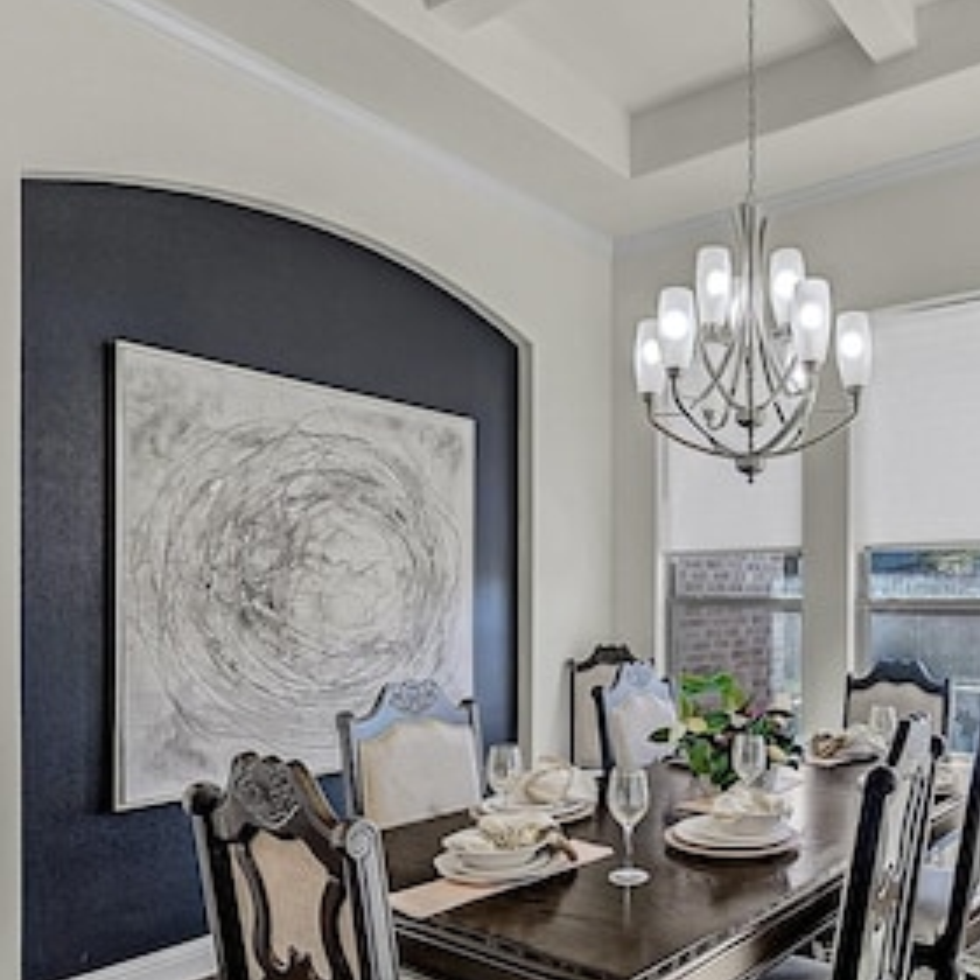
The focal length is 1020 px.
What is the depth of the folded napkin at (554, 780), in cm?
280.6
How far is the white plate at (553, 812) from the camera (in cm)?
273.6
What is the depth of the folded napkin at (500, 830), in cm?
224.0
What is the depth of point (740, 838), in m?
2.355
